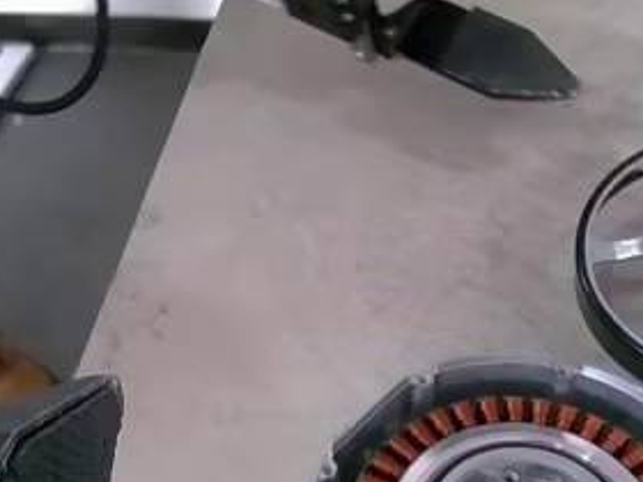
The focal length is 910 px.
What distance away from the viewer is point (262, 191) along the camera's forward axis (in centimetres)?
32.4

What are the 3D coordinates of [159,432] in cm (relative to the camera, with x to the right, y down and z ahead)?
(-4.4, 5.3, 24.6)

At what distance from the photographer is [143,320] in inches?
11.01

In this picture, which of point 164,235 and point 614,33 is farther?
point 614,33

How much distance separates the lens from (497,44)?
1.067 ft

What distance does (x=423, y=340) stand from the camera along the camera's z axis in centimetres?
26.5

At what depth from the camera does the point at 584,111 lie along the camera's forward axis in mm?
356

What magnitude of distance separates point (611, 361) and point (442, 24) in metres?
0.14

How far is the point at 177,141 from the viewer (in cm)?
34.7

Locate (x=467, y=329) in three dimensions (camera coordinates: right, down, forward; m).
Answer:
(0.044, 0.027, 0.268)

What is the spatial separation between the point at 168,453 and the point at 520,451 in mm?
95

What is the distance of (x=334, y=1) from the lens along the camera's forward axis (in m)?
0.30

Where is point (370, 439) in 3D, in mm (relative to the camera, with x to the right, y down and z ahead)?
(12, 46, 207)

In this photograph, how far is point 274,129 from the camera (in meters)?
0.35

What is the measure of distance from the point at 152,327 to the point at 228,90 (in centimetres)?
12.8

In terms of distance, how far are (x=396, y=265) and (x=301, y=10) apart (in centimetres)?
9.4

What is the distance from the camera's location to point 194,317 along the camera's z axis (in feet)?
0.92

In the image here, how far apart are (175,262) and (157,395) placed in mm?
56

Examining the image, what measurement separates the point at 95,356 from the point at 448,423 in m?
0.11

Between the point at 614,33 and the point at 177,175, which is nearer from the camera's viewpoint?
the point at 177,175
